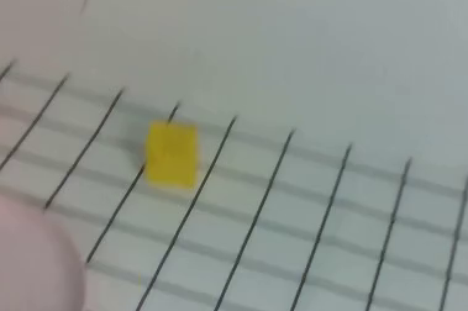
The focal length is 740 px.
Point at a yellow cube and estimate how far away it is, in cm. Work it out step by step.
Pixel: (171, 146)
Opposite edges: (170, 185), (173, 123)
Size in the image = √((173 − 170)² + (185 − 123)²) = 62 px
Actual size ≈ 5.1 cm
Distance from the camera = focal length × actual size ÷ size in the image = 740 × 5.1 ÷ 62 = 60.9 cm
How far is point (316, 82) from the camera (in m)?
0.601
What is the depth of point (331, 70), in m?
0.589
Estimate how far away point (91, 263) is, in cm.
55.5
